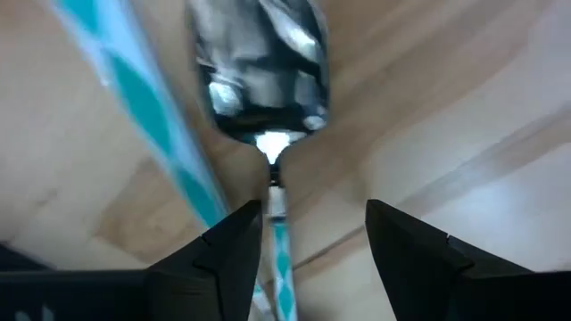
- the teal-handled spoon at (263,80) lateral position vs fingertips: 0.7 in to the left
